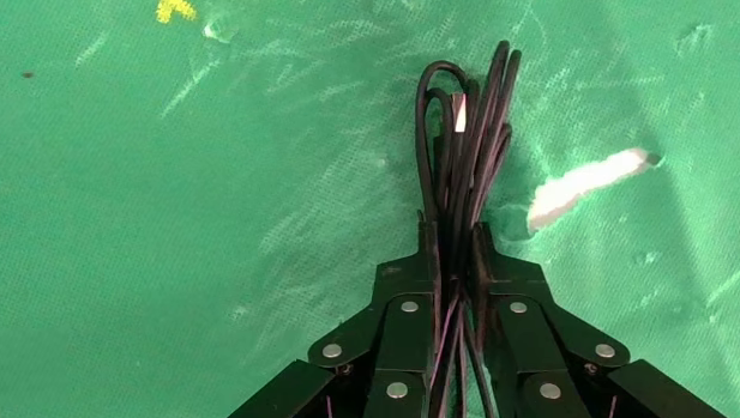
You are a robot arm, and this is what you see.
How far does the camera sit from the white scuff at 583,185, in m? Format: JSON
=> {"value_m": 0.169}
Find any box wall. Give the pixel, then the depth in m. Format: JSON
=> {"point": null, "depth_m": null}
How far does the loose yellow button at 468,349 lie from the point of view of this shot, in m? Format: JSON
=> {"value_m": null}
